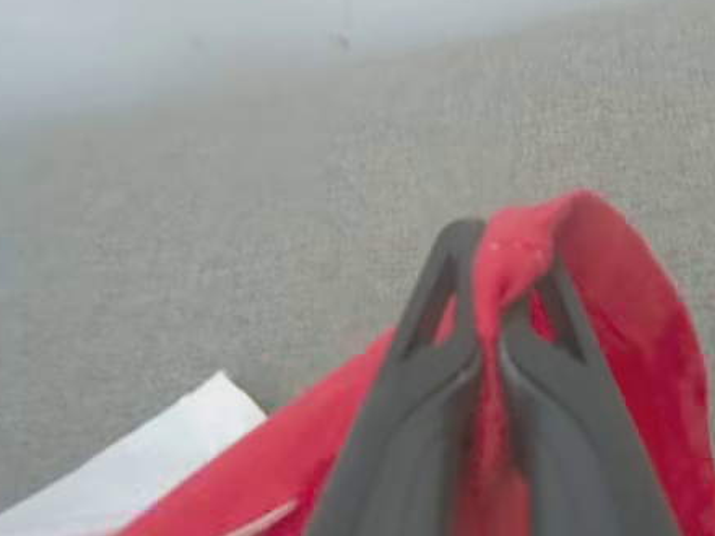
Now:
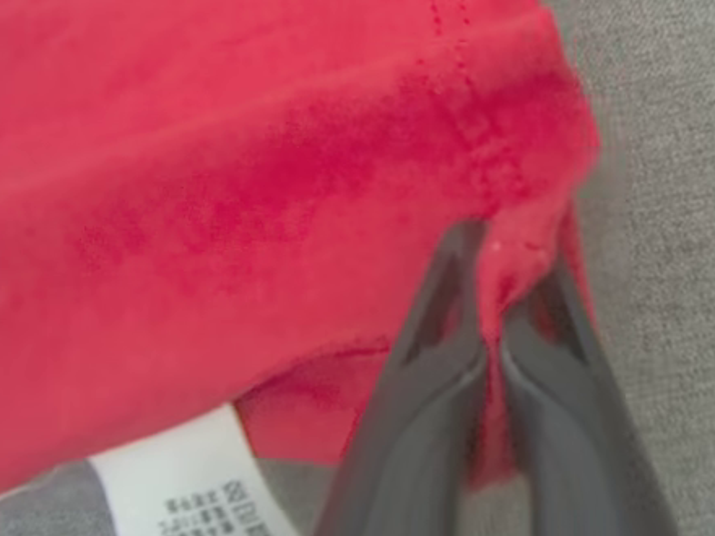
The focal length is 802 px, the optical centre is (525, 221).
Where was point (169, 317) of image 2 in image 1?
out of view
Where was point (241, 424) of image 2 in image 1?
out of view
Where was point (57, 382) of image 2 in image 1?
out of view
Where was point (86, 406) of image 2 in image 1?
out of view
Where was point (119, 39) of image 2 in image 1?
out of view
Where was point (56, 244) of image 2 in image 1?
out of view
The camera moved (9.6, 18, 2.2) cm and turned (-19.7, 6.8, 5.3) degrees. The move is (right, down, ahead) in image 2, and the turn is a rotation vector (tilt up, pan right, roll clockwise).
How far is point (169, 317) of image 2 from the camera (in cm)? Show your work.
In image 1: out of view, so can't triangulate
Estimated depth ≈ 14.7 cm
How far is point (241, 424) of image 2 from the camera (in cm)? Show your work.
In image 1: out of view, so can't triangulate
Estimated depth ≈ 14.3 cm
